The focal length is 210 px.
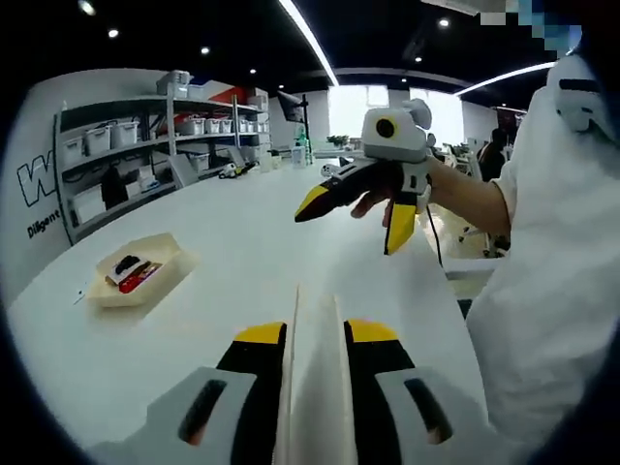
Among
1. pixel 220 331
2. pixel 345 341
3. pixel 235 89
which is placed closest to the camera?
pixel 345 341

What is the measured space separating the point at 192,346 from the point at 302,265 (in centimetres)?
17.3

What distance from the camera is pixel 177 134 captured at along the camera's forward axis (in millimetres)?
2048

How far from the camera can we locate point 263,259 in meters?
0.29

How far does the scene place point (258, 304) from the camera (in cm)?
20.6

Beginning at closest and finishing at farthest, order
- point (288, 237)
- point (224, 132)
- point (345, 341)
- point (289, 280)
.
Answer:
point (345, 341) < point (289, 280) < point (288, 237) < point (224, 132)

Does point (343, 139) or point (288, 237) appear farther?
point (343, 139)

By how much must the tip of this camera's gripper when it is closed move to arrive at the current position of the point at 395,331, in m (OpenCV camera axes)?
(0.077, 0.041, 0.036)

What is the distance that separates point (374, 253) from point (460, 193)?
162mm

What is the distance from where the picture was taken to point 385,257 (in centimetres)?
27.8

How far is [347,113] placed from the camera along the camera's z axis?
15.971ft

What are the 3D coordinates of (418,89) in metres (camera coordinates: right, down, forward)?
(2.903, -3.972, 4.142)

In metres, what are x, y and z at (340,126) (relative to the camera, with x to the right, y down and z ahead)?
(0.716, -2.865, 5.021)

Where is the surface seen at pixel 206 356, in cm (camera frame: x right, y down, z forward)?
(-9.7, 11.2, 14.0)

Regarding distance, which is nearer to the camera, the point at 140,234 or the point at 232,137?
the point at 140,234

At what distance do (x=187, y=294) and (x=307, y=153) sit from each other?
121.6 centimetres

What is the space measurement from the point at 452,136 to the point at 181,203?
632.4 centimetres

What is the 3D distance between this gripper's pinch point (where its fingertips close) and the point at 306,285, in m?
0.11

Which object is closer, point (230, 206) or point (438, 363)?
point (438, 363)

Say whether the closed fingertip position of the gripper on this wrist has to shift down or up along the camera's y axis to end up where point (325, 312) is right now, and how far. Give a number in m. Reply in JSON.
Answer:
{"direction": "down", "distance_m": 0.030}

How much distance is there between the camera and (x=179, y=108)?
210.1cm

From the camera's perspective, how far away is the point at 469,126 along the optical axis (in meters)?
4.05

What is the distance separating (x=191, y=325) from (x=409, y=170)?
291 millimetres

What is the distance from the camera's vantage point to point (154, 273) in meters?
0.20

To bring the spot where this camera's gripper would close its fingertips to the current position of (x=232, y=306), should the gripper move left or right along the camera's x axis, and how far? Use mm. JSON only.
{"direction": "left", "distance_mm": 88}

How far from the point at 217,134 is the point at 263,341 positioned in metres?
3.38

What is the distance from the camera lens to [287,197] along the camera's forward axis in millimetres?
605
